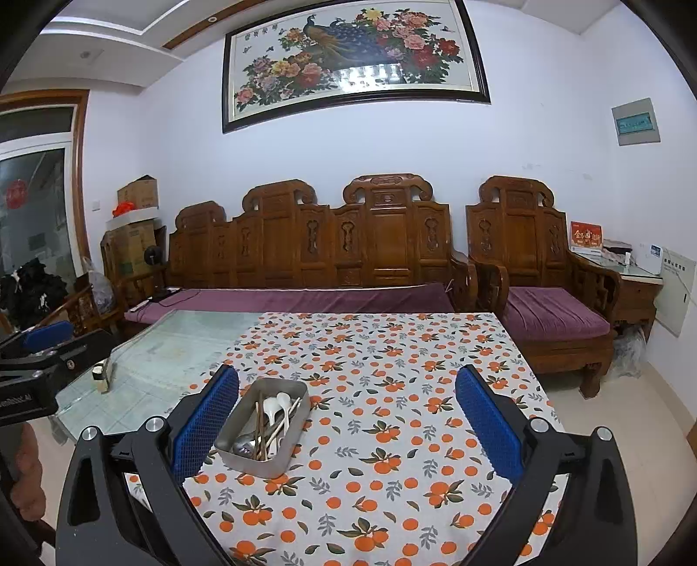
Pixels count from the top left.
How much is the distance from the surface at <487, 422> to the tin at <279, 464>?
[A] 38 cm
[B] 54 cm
A
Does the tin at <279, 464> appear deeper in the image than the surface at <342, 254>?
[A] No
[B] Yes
A
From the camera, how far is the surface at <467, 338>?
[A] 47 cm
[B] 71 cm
B
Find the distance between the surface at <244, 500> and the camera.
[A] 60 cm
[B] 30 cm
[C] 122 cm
B
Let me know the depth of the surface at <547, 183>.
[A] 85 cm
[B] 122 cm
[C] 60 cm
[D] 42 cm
B
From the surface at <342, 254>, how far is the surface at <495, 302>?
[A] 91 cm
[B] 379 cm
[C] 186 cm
A
